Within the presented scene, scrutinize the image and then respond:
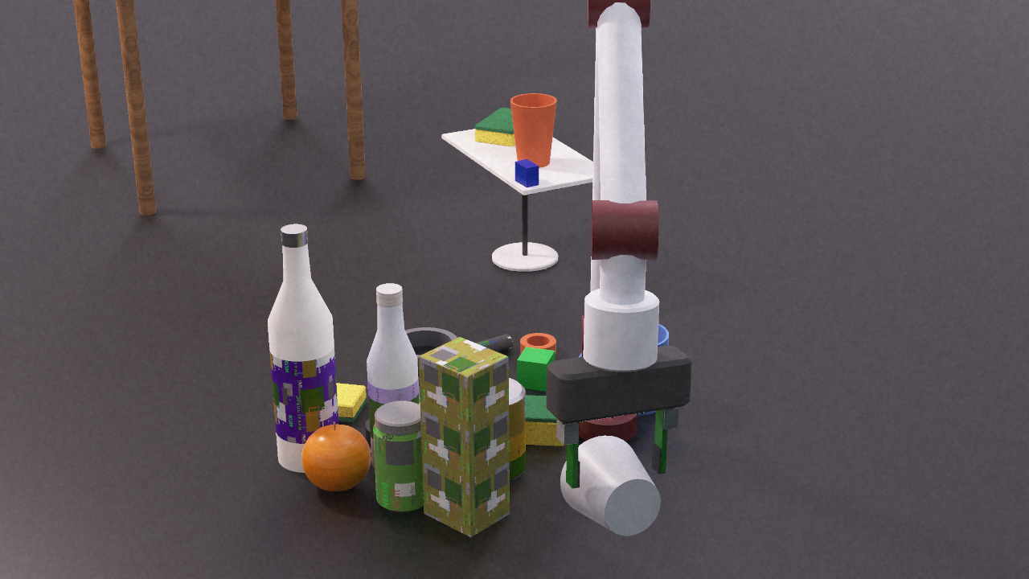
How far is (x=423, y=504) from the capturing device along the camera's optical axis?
1816 mm

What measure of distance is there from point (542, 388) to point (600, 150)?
569 mm

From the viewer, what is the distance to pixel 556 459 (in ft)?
6.307

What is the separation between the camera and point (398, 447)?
1.772m

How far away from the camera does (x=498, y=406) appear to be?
1.737m

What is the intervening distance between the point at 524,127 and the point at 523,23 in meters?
1.520

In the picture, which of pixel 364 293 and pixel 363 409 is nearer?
pixel 363 409

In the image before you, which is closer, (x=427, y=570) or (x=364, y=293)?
(x=427, y=570)

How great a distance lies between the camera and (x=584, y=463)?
163.9 centimetres

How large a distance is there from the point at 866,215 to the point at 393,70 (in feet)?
3.992

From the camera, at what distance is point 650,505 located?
161.6cm

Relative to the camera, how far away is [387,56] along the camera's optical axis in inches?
139.12

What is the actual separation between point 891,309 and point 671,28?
1580mm

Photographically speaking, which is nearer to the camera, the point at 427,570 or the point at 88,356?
the point at 427,570

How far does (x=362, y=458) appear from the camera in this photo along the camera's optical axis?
183.2 centimetres

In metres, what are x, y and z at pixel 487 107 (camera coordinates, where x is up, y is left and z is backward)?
(0.369, 0.055, -3.194)

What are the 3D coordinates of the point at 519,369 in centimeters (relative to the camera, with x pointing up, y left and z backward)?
(-10.6, -0.7, -208.1)
